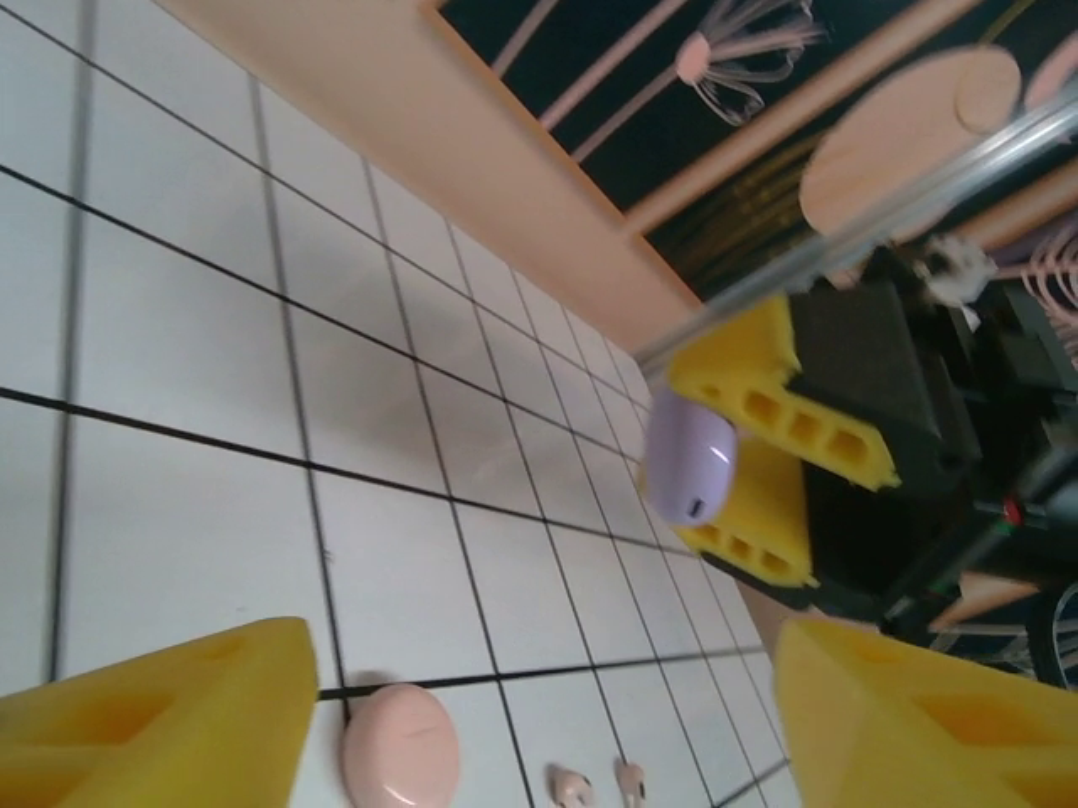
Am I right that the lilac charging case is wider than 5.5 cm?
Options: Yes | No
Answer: No
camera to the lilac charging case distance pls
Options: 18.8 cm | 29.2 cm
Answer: 18.8 cm
